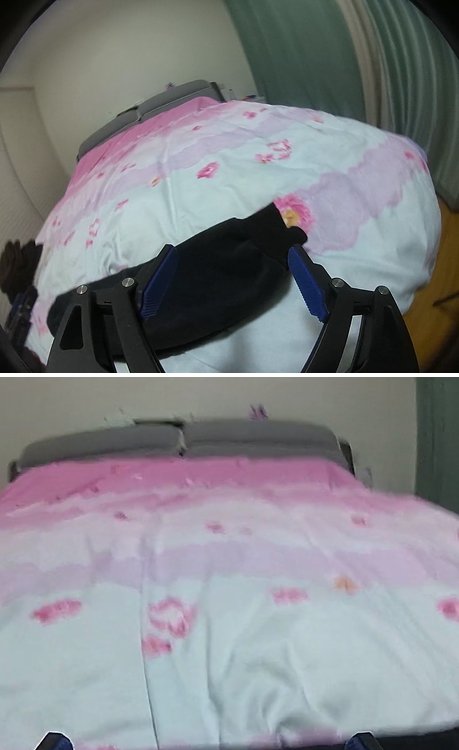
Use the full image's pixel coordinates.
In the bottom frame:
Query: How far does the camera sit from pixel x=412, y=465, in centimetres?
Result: 236.3 centimetres
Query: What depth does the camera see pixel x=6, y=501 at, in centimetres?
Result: 130.5 centimetres
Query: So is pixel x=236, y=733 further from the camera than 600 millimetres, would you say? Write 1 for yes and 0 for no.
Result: 0
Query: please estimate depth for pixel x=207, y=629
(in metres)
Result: 0.389 metres
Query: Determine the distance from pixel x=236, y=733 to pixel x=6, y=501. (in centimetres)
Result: 141.6 centimetres
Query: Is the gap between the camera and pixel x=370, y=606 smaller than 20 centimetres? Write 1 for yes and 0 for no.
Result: 0
